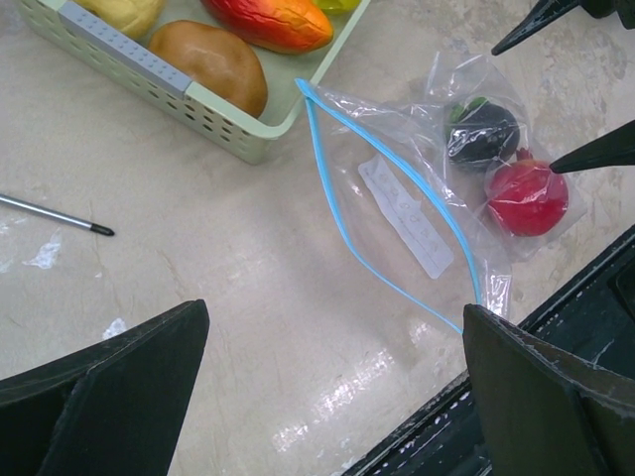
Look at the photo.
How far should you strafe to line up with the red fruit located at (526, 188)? 16.1 centimetres to the right.
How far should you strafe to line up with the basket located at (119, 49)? 13.2 centimetres to the left.
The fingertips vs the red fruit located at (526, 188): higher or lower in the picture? Lower.
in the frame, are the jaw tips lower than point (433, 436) No.
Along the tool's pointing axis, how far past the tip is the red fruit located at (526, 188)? 20.9 centimetres.
